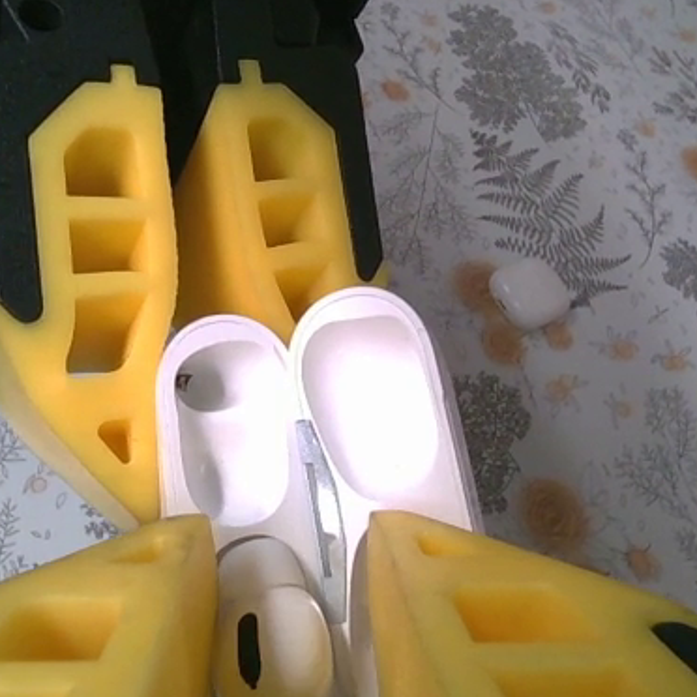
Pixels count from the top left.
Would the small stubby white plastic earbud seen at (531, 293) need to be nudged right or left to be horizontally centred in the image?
left
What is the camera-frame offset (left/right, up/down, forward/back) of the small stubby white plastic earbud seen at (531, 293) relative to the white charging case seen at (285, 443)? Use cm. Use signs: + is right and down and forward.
(15.7, -1.0, 35.7)
